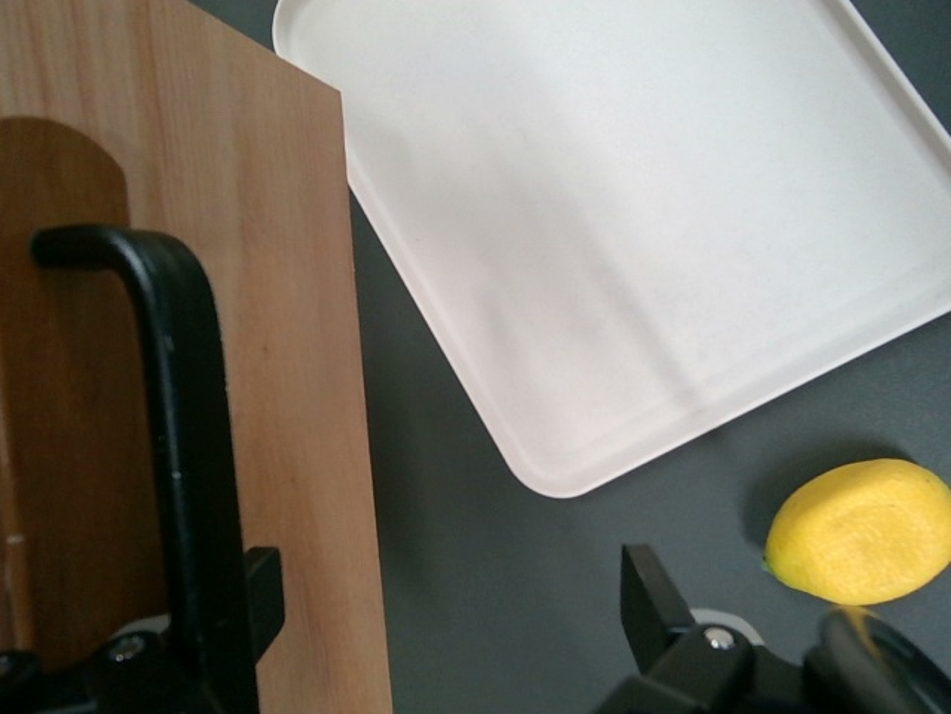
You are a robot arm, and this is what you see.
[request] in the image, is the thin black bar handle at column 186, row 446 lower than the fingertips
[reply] No.
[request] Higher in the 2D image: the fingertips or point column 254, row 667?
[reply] The fingertips.
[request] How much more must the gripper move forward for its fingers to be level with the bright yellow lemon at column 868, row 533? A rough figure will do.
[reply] About 9 centimeters.
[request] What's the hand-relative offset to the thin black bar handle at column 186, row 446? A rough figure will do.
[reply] 4 centimeters left; 5 centimeters up; 5 centimeters back.
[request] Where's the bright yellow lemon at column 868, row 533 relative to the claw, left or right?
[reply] Right.
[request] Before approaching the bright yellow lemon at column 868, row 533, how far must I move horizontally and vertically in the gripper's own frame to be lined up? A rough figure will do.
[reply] 18 centimeters right; 4 centimeters down.
